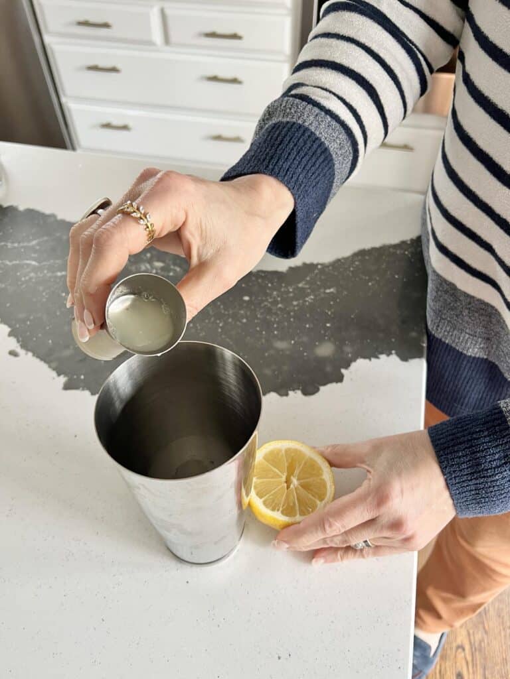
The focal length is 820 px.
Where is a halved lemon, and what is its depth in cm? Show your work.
Position in the image: (289, 483)
Edges: (263, 522), (312, 448)
Size in the image = √((312 - 263)² + (522 - 448)²) = 89 px
Real size ≈ 5.1 cm
Depth = focal length · real size / size in the image = 820 · 5.1 / 89 = 47.0 cm
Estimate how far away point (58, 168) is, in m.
0.698
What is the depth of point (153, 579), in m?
0.445
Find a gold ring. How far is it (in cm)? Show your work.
Position in the image: (140, 217)
Edges: (125, 202), (155, 235)
Size in the image = √((155 - 125)² + (235 - 202)²) = 45 px
Real size ≈ 2.4 cm
Depth = focal length · real size / size in the image = 820 · 2.4 / 45 = 43.7 cm
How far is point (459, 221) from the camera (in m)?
0.522
